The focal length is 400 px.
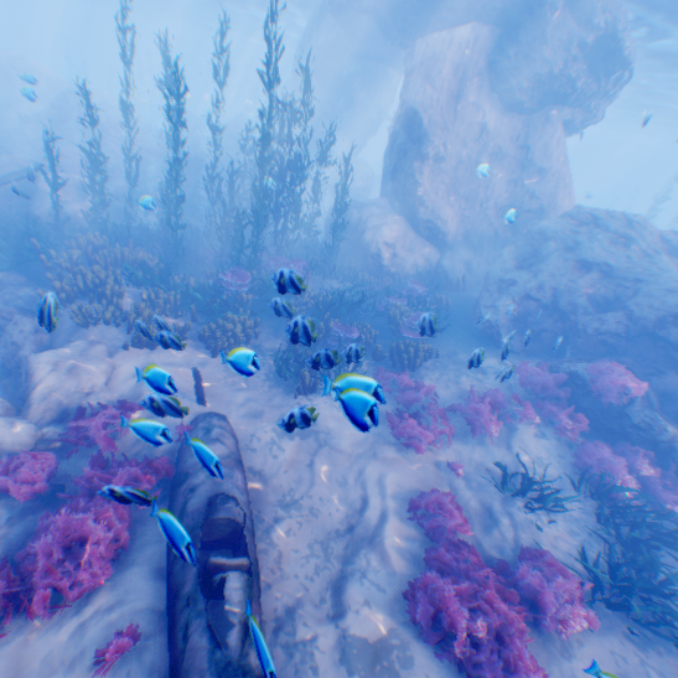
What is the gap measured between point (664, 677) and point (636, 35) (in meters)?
26.4

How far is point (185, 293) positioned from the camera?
39.6 ft

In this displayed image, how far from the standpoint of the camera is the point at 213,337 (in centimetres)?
1143

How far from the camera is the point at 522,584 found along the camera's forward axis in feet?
22.1

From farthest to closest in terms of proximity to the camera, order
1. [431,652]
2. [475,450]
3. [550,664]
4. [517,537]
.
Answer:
[475,450] > [517,537] > [550,664] > [431,652]

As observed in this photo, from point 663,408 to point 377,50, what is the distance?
25.2 metres

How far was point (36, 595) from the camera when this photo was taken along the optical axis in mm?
4947

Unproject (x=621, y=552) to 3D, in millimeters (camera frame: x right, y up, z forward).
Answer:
(5938, -4515, 8405)

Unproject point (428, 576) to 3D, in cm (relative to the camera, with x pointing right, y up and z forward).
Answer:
(138, -372, 606)

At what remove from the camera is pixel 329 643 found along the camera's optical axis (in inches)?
207

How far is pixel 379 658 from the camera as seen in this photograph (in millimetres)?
5223

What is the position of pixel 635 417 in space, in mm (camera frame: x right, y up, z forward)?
(7815, -2099, 10742)

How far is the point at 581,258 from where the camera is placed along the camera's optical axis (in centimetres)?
1502

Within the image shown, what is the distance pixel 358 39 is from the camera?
25397mm

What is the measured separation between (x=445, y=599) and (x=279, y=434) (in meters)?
4.79

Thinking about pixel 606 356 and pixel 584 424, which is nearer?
pixel 584 424

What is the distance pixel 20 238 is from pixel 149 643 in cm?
1419

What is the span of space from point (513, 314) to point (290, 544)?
11487mm

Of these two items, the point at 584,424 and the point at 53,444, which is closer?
the point at 53,444

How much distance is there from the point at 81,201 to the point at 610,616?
70.6ft

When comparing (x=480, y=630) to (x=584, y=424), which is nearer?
(x=480, y=630)

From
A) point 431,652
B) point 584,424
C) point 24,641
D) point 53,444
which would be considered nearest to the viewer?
point 24,641

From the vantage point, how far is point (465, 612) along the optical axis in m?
5.51
